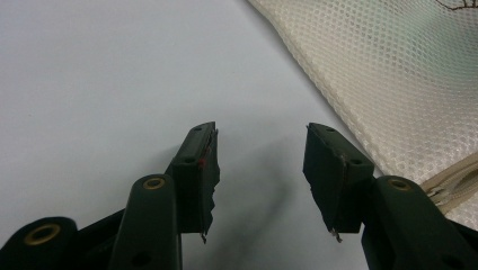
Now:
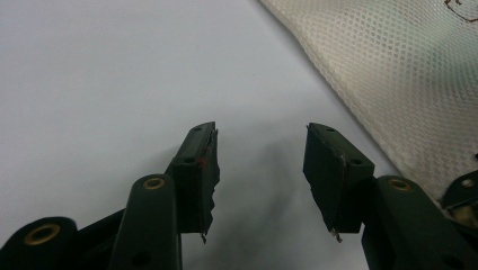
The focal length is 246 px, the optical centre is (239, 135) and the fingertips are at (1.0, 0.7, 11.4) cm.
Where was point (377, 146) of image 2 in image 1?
[361, 147]
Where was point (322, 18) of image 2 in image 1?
[301, 8]
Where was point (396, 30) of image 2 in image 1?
[375, 19]
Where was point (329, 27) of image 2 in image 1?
[308, 17]
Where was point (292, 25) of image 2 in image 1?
[271, 15]
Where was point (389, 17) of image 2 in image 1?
[369, 6]
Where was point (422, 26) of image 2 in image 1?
[402, 14]
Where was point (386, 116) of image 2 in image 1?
[368, 114]
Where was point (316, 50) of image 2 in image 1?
[294, 40]
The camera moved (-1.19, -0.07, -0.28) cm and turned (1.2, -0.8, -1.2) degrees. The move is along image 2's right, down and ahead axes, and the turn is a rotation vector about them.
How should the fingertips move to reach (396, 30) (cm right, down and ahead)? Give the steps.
In image 1: (375, 19)
Lens distortion: small
Without the rotation = (375, 19) rotated by (-1.2, 0.8, 1.2) degrees = (381, 27)
Disparity in x = 381 − 396 = -15 px
Pixels from centre = 381 − 239 = 142 px
Depth = (focal length × move right − pixels from centre × move ahead) / disparity = (246 × (-1.19) − 142 × (-0.28)) / (-15) = (-292.74 − (-39.76)) / (-15) = -252.98 / (-15) = 16.9 cm
Right of the camera = (x − centre x) × depth / focal length = (396 − 239) × 16.9 / 246 = 10.8 cm
Down from the camera = (y − centre y) × depth / focal length = (30 − 135) × 16.9 / 246 = -7.2 cm
Offset = (right, down, depth) − fingertips = (10.8, -7.2, 16.9) − (1.0, 0.7, 11.4) = (9.8, -7.9, 5.5) cm
If I closed now, would that point be between the fingertips? no
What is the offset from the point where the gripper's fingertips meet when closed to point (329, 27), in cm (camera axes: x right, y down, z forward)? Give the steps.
In image 1: (308, 17)
Lens distortion: small
Without the rotation = (308, 17) rotated by (-1.2, 0.8, 1.2) degrees = (313, 24)
Disparity in x = 313 − 329 = -16 px
Pixels from centre = 313 − 239 = 74 px
Depth = (focal length × move right − pixels from centre × move ahead) / disparity = (246 × (-1.19) − 74 × (-0.28)) / (-16) = (-292.74 − (-20.72)) / (-16) = -272.02 / (-16) = 17.0 cm
Right of the camera = (x − centre x) × depth / focal length = (329 − 239) × 17.0 / 246 = 6.2 cm
Down from the camera = (y − centre y) × depth / focal length = (27 − 135) × 17.0 / 246 = -7.5 cm
Offset = (right, down, depth) − fingertips = (6.2, -7.5, 17.0) − (1.0, 0.7, 11.4) = (5.2, -8.2, 5.6) cm
If I closed now, would that point be between the fingertips? no
